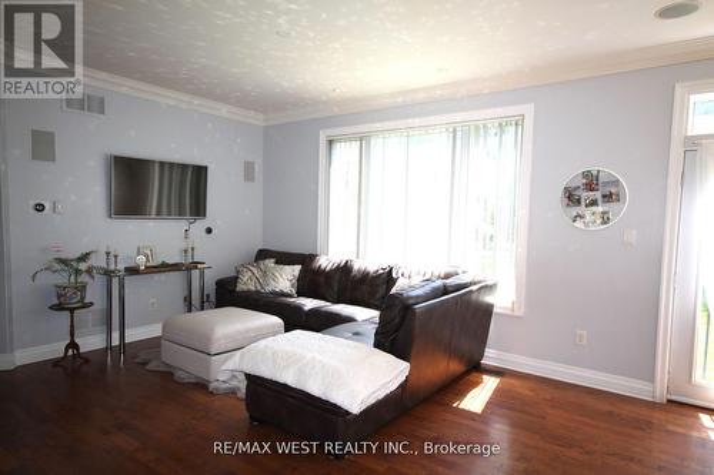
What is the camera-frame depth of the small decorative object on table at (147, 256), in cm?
448.8
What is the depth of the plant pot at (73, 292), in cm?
364.3
